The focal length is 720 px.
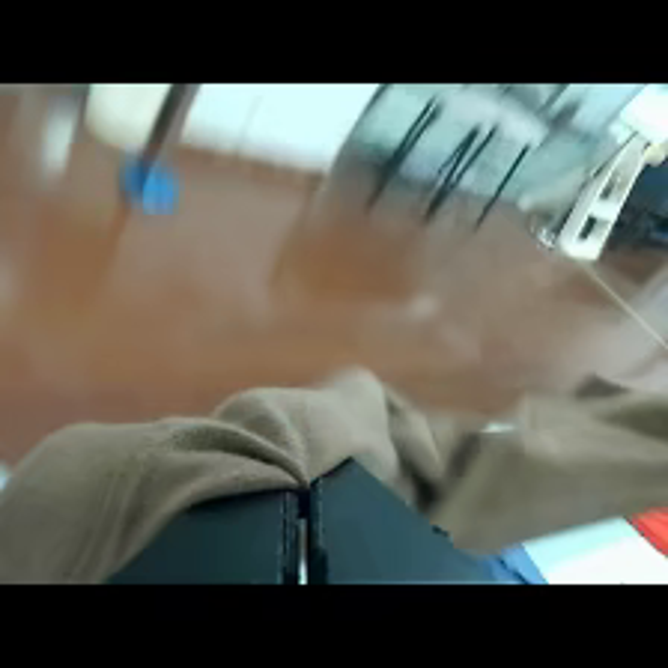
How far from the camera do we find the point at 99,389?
878 mm
